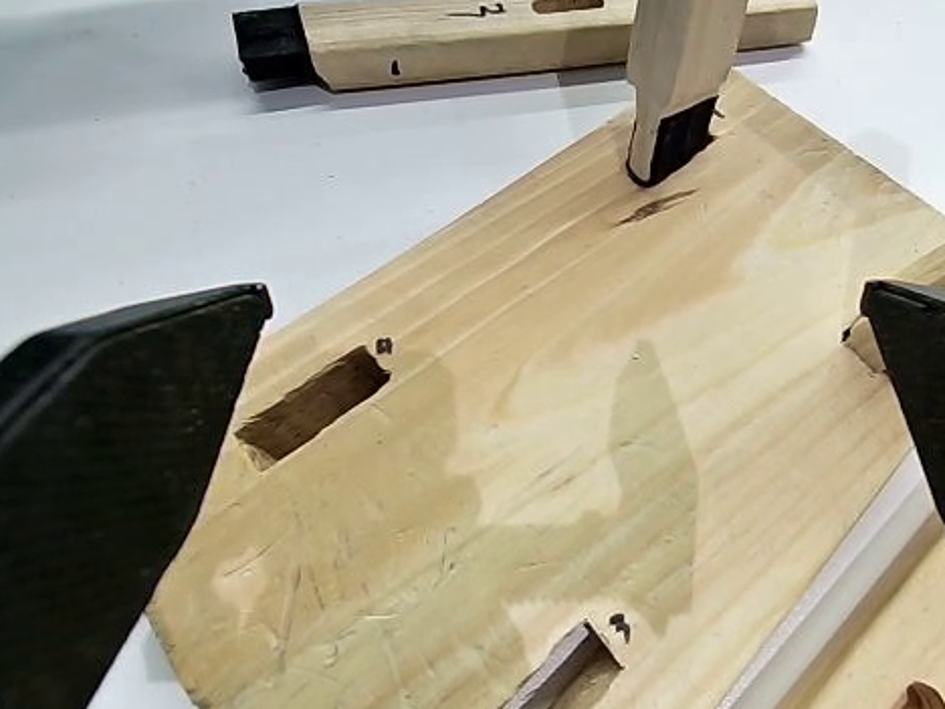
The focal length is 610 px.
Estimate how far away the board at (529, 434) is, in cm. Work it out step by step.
Real span ~ 14.3 cm
Opposite edges: (341, 294), (779, 619)
Span in the image = sqrt((779 - 341)**2 + (619 - 294)**2) = 545 px
Depth = focal length * real span / span in the image = 610 * 14.3 / 545 = 16.0 cm
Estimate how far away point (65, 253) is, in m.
0.216
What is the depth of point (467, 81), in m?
0.272
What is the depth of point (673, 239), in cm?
19.8
